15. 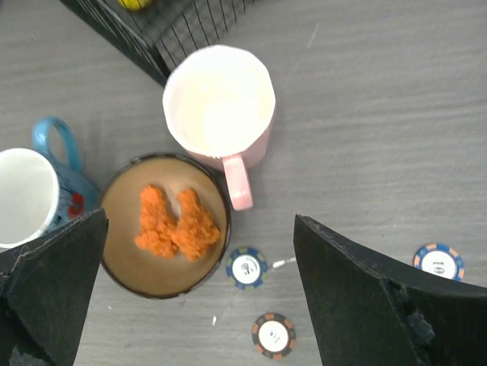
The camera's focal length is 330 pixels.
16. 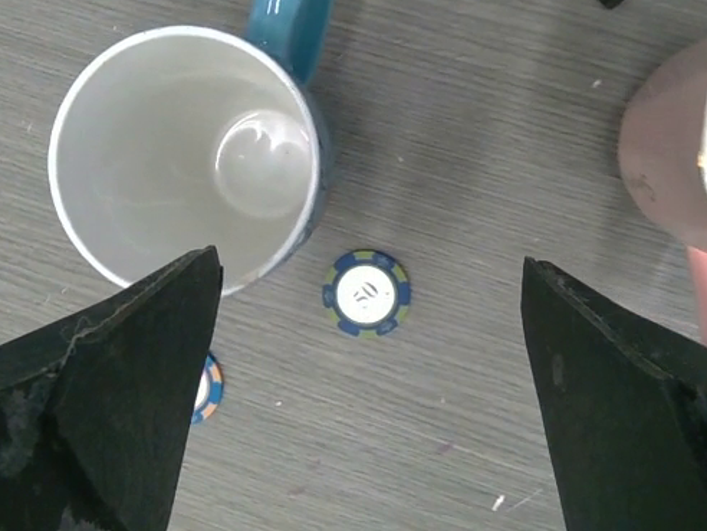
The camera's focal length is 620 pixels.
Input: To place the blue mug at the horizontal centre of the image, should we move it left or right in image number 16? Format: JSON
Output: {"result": "right"}
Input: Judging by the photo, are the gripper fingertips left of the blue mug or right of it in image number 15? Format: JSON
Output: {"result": "right"}
